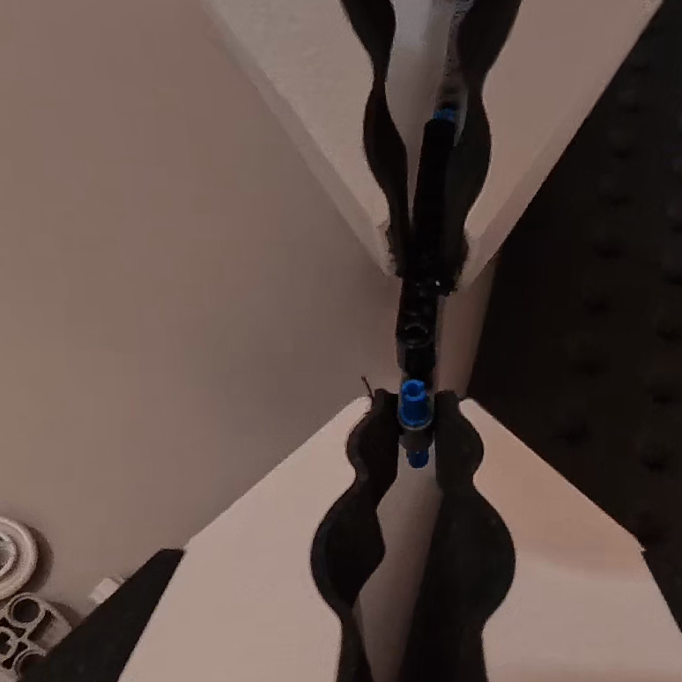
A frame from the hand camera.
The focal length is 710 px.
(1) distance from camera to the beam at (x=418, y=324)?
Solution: 13.9 cm
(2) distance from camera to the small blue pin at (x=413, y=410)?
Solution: 13.5 cm
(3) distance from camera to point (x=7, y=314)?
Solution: 18.6 cm
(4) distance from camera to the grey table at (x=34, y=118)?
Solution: 21.9 cm
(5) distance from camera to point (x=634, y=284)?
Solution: 21.0 cm
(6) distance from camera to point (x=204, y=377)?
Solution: 18.8 cm
